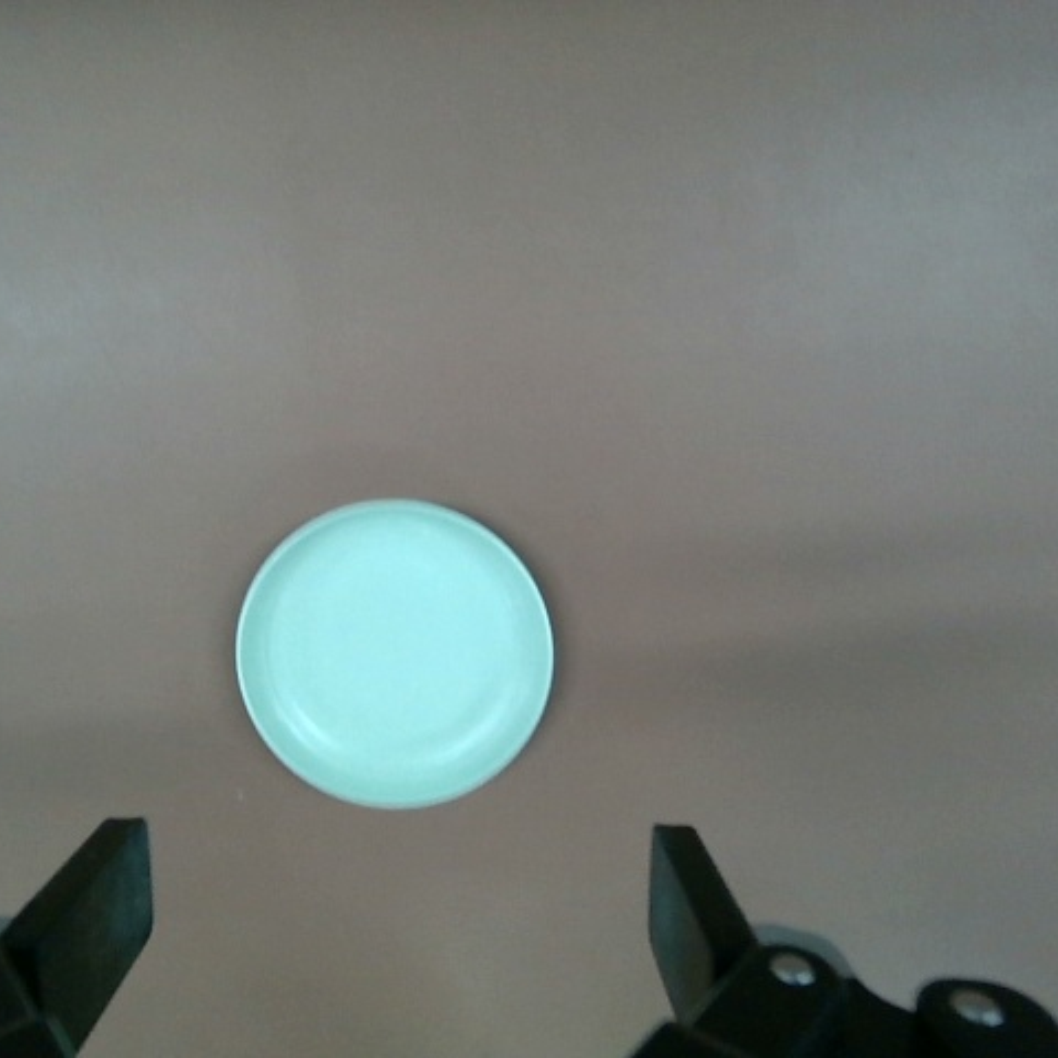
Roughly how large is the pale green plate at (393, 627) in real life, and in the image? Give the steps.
Actual size ≈ 19.8 cm
Opposite edges: (236, 654), (552, 654)
Size in pixels = 552 - 236 = 316 px
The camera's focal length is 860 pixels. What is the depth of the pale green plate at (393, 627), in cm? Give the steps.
Depth = focal length * actual size / size in pixels = 860 * 19.8 / 316 = 53.9 cm
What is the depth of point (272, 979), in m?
0.599
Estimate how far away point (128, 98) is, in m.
0.503
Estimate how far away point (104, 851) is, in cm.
13.5
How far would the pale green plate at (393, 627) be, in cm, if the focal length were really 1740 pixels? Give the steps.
Depth = focal length * actual size / size in pixels = 1740 * 19.8 / 316 = 109.0 cm
